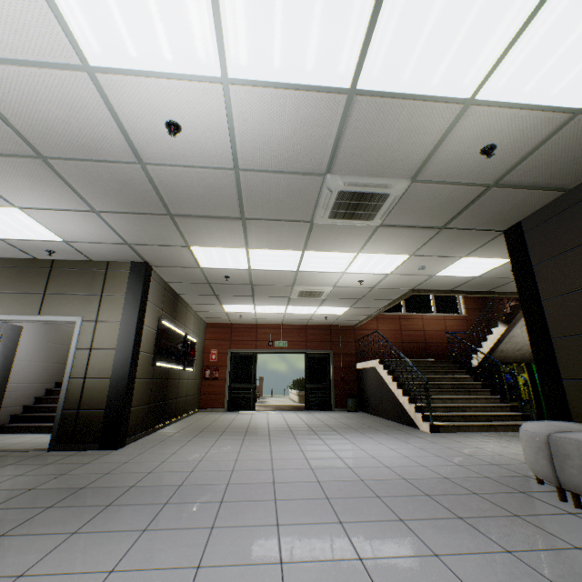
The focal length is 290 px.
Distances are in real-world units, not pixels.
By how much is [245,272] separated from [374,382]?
6.38 metres

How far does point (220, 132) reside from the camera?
2717 mm

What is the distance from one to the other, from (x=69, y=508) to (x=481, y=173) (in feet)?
17.2

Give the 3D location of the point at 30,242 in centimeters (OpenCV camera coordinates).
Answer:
(-438, -82, 489)

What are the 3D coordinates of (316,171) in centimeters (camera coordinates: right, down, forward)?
(28, -132, 322)

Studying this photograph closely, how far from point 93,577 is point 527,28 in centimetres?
431

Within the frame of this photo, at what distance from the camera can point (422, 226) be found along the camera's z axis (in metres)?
4.40

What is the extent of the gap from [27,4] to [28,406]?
8074 millimetres

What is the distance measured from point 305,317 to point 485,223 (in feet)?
23.2

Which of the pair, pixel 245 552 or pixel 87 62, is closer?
pixel 245 552

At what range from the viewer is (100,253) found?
5297 mm

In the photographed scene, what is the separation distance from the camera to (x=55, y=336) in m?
7.73

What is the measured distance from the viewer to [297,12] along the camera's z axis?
183cm

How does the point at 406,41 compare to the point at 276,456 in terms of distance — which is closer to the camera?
the point at 406,41

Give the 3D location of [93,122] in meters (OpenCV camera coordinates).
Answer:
(-1.78, -1.52, 2.62)

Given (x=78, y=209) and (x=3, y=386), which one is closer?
(x=78, y=209)

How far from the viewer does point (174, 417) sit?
7.76m

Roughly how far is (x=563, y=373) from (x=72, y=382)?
7.22m

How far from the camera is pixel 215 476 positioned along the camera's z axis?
11.2 feet

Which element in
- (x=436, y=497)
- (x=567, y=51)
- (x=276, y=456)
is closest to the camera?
(x=567, y=51)

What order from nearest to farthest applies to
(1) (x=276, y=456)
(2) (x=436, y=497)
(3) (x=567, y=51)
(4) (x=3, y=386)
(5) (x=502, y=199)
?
(3) (x=567, y=51) < (2) (x=436, y=497) < (5) (x=502, y=199) < (1) (x=276, y=456) < (4) (x=3, y=386)

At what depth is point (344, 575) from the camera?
168 centimetres

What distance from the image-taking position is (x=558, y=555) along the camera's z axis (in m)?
1.88
